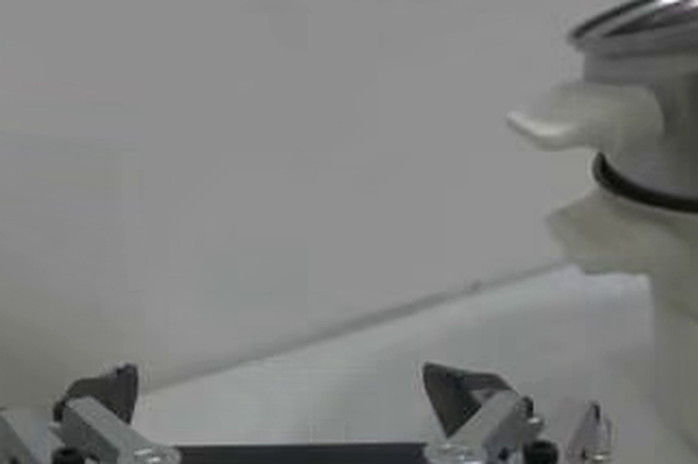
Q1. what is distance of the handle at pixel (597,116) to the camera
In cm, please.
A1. 29.1 cm

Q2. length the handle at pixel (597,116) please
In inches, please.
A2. 2.6 in

